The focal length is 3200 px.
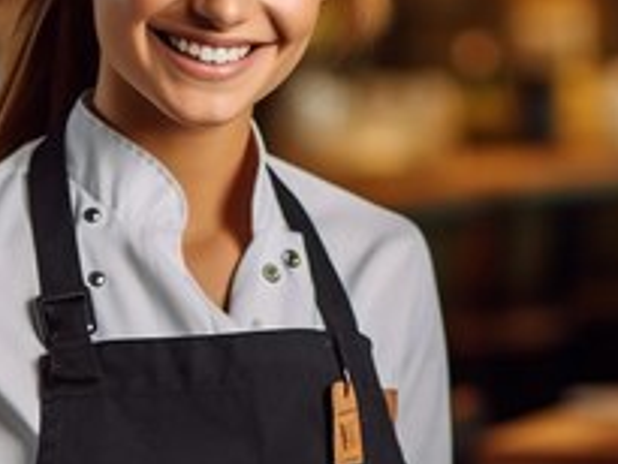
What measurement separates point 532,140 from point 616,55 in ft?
11.3

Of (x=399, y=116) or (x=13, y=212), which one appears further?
(x=399, y=116)

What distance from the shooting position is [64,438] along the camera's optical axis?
212cm

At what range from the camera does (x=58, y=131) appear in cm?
229

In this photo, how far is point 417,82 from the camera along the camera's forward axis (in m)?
14.7

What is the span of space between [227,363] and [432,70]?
14.5 metres

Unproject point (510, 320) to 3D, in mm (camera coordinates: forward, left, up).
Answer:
(12118, -761, -335)

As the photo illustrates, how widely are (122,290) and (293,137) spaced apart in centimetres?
1043

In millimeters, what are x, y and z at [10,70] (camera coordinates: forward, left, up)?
(2430, 227, 123)

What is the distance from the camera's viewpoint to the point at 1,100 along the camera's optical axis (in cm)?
244

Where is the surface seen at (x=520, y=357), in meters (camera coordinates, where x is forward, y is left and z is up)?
(9.11, -0.60, -0.35)

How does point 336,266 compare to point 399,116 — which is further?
point 399,116

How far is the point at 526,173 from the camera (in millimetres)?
13060

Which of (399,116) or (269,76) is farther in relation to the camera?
(399,116)

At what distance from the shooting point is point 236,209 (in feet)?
7.52

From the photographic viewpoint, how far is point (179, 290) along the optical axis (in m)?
2.21

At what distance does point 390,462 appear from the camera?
2282mm

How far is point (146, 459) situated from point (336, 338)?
0.20m

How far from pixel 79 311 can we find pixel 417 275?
33cm

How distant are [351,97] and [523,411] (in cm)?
553

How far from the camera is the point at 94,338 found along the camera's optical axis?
2166 millimetres
